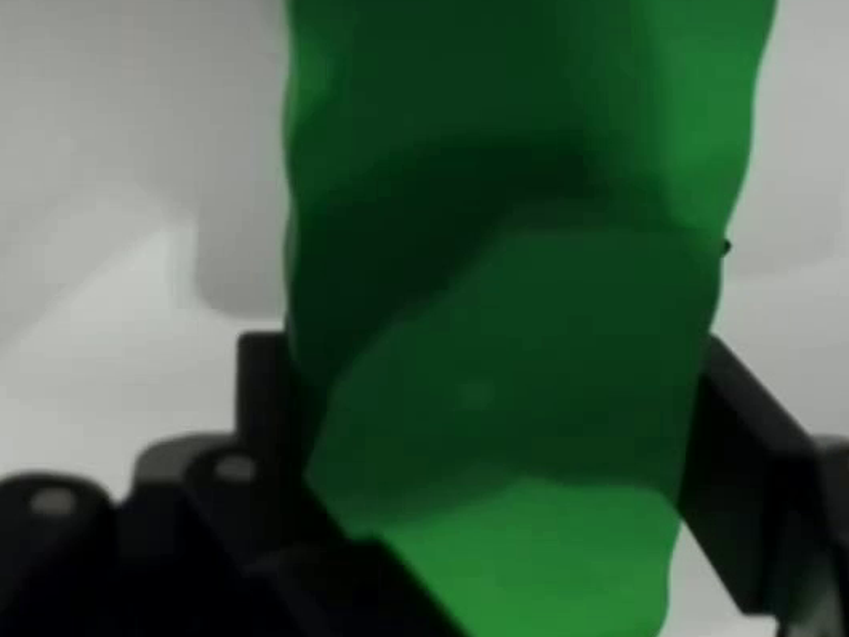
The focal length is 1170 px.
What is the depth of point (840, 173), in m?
0.238
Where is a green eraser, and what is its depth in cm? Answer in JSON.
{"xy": [524, 40], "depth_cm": 12.8}
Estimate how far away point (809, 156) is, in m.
0.236
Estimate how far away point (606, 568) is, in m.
0.155
